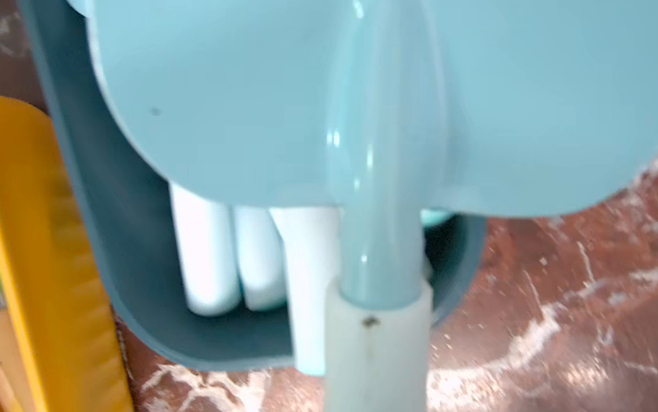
how far away is the surface at 33,285 from the camera in this shot
Answer: 0.220m.
Is the surface at 24,74 farther from the camera than the surface at 524,302, or is it the other way around?
Answer: The surface at 24,74.
how far away is the surface at 647,298 from the camera in this shot
Answer: 0.187m.
camera to the surface at 140,221 distance pls
Answer: 0.213m.
